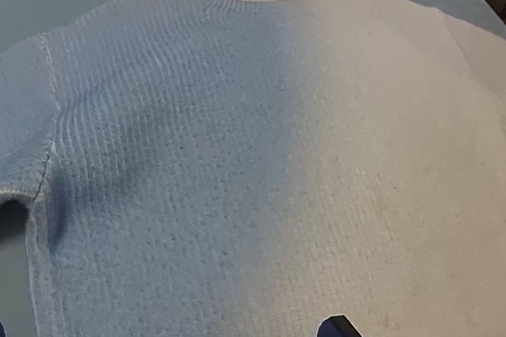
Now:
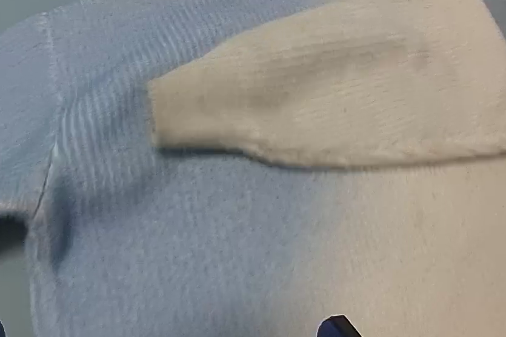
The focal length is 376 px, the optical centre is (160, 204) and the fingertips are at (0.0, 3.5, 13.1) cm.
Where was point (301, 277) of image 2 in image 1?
[270, 258]
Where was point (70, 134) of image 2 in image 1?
[66, 135]
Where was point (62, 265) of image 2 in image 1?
[58, 247]
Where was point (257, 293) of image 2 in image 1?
[230, 270]
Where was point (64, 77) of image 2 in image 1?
[61, 89]
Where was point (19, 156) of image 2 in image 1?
[21, 152]
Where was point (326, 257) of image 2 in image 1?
[293, 240]
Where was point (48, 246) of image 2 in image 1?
[46, 230]
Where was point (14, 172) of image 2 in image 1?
[17, 166]
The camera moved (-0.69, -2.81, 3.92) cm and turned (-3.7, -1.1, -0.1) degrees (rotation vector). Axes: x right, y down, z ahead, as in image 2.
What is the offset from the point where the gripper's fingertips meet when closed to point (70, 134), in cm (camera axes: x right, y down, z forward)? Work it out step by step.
In image 1: (66, 135)
Lens distortion: small
Without the rotation = (66, 135) rotated by (3.7, 1.1, 0.1) degrees = (73, 110)
Disparity in y = 110 − 134 = -24 px
Pixels from centre = 110 − 204 = -94 px
Depth = (focal length × move down − pixels from centre × move ahead) / disparity = (376 × (-2.81) − (-94) × 3.92) / (-24) = (-1056.56 − (-368.48)) / (-24) = -688.08 / (-24) = 28.7 cm
Right of the camera ≈ -7.1 cm
Down from the camera ≈ -5.5 cm
Offset = (right, down, depth) − fingertips = (-7.1, -5.5, 28.7) − (0.0, 3.5, 13.1) = (-7.1, -9.0, 15.6) cm
If I closed now, would that point be between the fingertips? no
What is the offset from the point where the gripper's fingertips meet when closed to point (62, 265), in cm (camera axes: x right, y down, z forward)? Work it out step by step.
In image 1: (58, 247)
Lens distortion: small
Without the rotation = (58, 247) rotated by (3.7, 1.1, 0.1) degrees = (66, 222)
Disparity in y = 222 − 265 = -43 px
Pixels from centre = 222 − 204 = 18 px
Depth = (focal length × move down − pixels from centre × move ahead) / disparity = (376 × (-2.81) − 18 × 3.92) / (-43) = (-1056.56 − 70.56) / (-43) = -1127.12 / (-43) = 26.2 cm
Right of the camera ≈ -7.1 cm
Down from the camera ≈ 4.4 cm
Offset = (right, down, depth) − fingertips = (-7.1, 4.4, 26.2) − (0.0, 3.5, 13.1) = (-7.1, 0.9, 13.1) cm
If I closed now, would that point be between the fingertips? no
